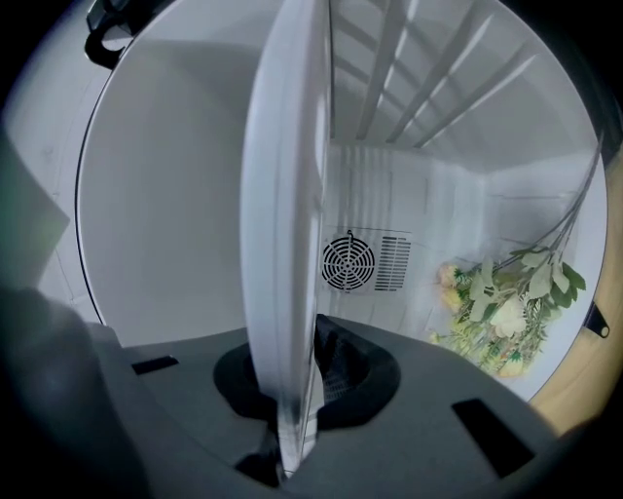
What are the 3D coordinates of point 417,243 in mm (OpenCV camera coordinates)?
(169, -6, 208)

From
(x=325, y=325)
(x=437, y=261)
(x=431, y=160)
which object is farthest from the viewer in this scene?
(x=437, y=261)

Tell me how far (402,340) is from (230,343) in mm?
91

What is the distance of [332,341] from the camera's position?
0.08 m

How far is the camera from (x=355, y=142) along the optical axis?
178 mm

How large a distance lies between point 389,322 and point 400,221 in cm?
18.3

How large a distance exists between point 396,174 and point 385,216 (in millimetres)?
66

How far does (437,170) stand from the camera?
0.18 meters

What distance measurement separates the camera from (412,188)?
0.19m

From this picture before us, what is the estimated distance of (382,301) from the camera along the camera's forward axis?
232 mm

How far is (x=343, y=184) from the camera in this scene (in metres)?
0.20

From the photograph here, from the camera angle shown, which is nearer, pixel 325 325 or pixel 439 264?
pixel 325 325

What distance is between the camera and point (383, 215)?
0.666ft

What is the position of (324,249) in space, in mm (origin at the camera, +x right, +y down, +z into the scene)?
(18, 3, 210)

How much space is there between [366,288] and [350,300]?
3.2 centimetres

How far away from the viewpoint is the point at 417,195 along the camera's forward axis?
0.19 metres
